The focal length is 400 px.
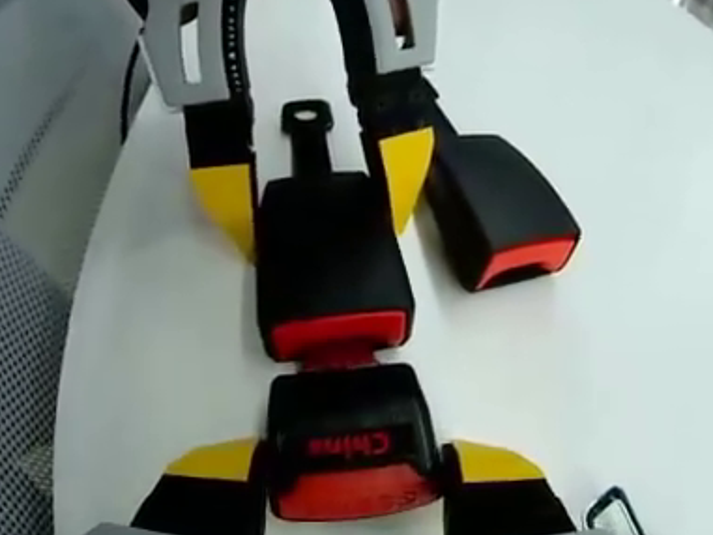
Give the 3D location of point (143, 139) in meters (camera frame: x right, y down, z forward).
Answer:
(-0.131, -0.078, 0.210)

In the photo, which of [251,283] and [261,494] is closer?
[261,494]

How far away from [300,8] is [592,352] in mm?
364

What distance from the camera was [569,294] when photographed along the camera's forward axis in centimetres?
16.5

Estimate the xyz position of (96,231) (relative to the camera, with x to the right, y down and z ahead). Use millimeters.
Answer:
(-134, -18, 173)

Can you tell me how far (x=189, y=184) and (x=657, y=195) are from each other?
0.288m

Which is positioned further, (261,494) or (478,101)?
(478,101)

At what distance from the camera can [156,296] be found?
157 millimetres

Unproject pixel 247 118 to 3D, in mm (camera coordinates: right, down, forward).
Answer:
(-37, -51, 126)

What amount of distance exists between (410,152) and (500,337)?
83 mm

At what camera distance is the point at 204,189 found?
13.5 centimetres

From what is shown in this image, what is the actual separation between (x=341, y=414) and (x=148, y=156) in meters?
0.183

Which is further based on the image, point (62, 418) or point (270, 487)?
point (62, 418)

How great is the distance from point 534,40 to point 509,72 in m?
0.093

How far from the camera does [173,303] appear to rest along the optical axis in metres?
0.155

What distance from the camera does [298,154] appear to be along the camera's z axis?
19.2 centimetres

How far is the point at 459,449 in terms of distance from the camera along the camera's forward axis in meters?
0.098

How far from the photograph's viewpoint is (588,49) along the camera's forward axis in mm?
316

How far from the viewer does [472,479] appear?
0.274ft

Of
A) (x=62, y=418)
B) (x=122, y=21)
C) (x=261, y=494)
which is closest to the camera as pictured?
(x=261, y=494)

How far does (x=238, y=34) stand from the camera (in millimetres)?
113

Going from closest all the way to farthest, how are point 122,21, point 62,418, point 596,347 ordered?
point 62,418, point 596,347, point 122,21

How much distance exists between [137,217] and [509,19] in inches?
15.29
